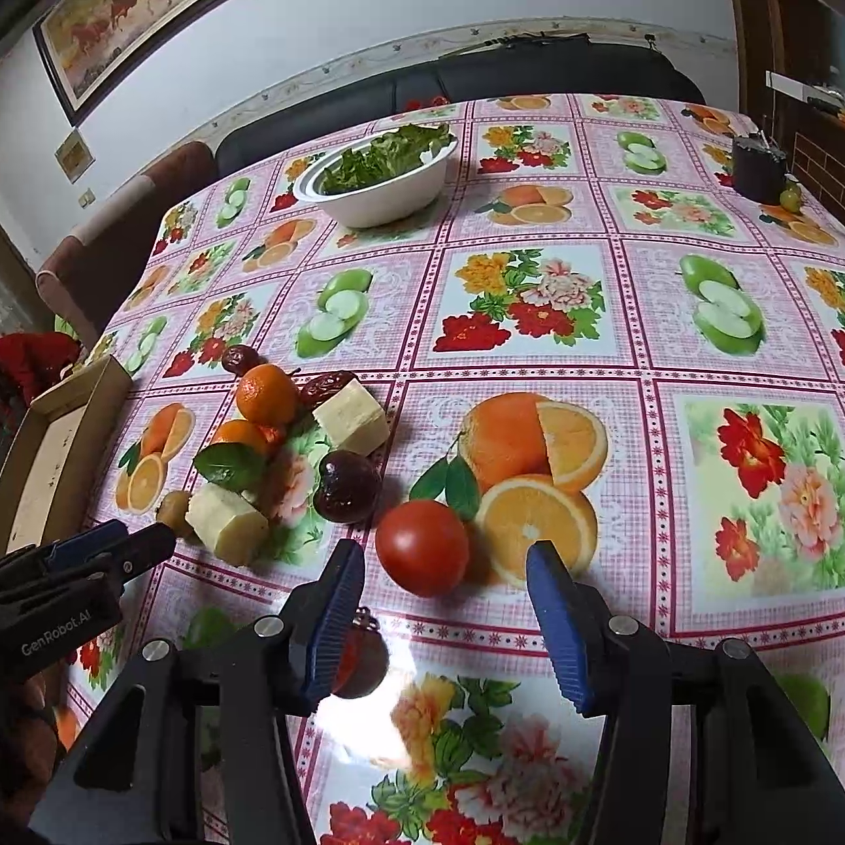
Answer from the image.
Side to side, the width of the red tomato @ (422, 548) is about 4 centimetres.
